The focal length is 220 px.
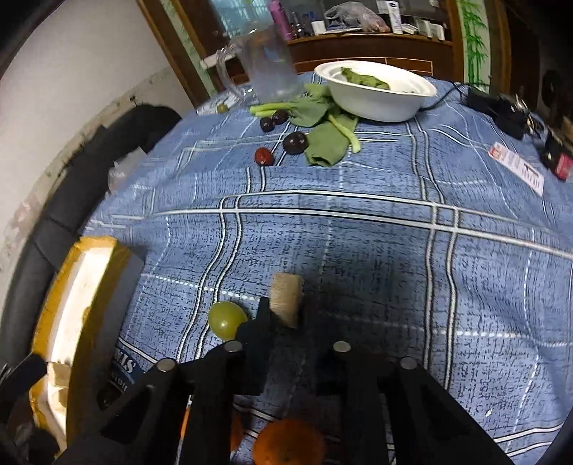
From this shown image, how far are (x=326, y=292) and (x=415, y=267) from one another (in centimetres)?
5.8

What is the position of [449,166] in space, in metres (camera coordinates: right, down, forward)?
(0.154, -0.074, 0.150)

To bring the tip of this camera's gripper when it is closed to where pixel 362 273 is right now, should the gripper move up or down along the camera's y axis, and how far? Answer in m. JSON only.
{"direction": "up", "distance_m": 0.020}

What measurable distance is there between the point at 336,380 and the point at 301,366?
0.047 metres

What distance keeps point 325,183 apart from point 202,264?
120 mm

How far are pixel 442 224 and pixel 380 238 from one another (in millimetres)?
43

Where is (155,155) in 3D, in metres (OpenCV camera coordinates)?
(-0.251, -0.179, 0.353)

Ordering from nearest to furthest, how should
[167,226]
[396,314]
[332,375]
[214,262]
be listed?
1. [332,375]
2. [396,314]
3. [214,262]
4. [167,226]

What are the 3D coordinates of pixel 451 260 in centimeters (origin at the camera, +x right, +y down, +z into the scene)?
(10.8, 0.9, 11.1)

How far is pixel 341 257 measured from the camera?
138 mm

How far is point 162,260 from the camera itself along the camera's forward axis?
0.615 ft

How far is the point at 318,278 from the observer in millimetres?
134

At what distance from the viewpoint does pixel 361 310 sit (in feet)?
0.379

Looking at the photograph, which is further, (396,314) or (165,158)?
(165,158)

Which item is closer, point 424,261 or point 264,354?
point 264,354

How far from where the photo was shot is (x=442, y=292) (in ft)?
0.338

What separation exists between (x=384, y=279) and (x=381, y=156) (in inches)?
4.68

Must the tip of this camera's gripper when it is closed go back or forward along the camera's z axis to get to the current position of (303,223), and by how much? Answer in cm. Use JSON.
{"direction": "forward", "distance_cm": 2.7}

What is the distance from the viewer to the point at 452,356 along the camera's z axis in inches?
3.26

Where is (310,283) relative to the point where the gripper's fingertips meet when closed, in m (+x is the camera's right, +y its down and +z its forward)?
(0.016, -0.014, 0.004)

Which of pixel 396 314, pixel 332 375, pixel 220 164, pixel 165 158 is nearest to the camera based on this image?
pixel 332 375

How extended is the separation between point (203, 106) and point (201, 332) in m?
0.531

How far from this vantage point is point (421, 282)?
111mm

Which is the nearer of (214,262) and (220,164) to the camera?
(214,262)

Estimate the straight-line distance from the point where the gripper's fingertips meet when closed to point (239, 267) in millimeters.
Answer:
49

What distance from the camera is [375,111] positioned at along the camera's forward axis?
0.630ft

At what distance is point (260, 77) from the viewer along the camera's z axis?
0.877ft
